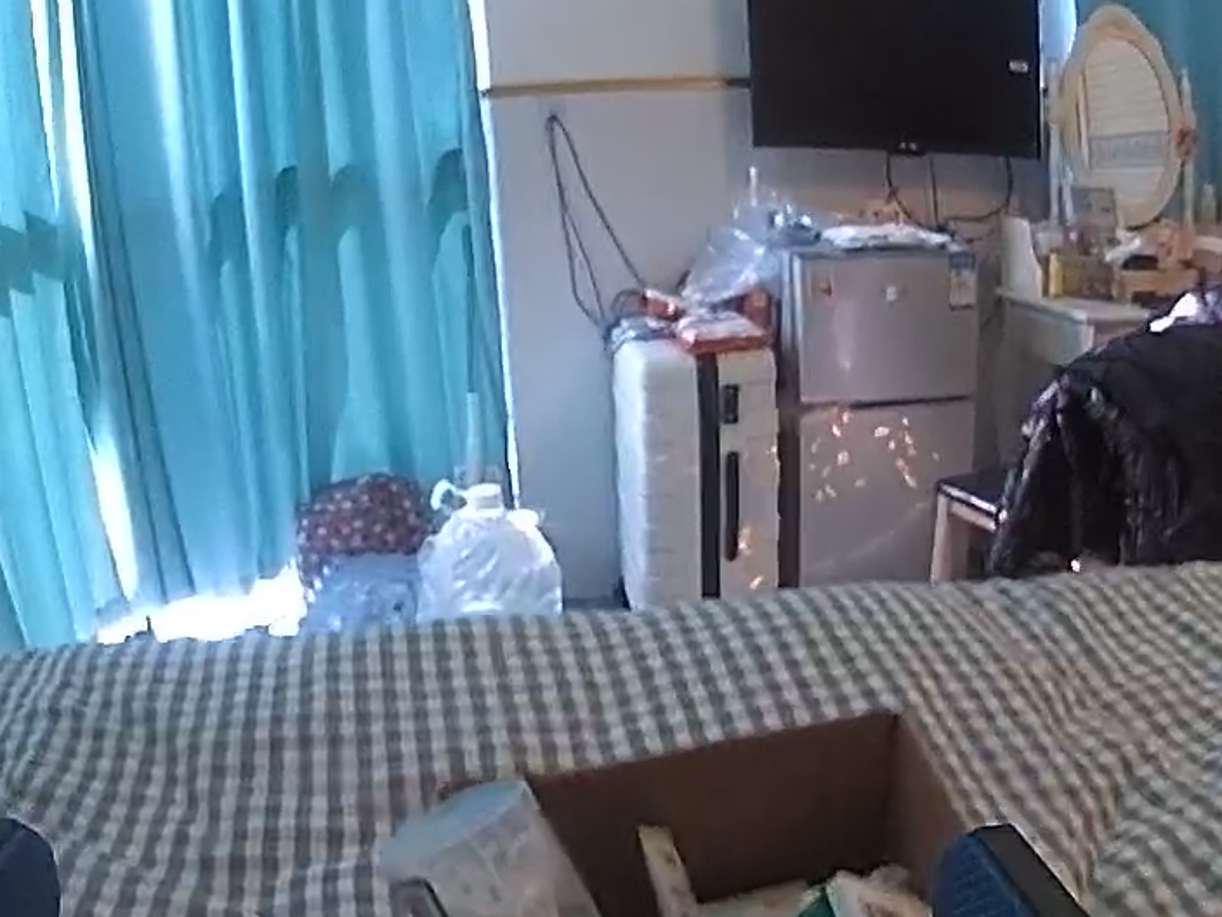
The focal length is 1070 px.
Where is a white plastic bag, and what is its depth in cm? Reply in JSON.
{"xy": [492, 563], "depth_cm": 179.4}
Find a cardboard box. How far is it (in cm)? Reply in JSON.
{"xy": [828, 798], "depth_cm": 47.2}
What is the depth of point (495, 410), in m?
2.415
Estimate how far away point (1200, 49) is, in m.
2.042
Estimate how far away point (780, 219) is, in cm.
204.7
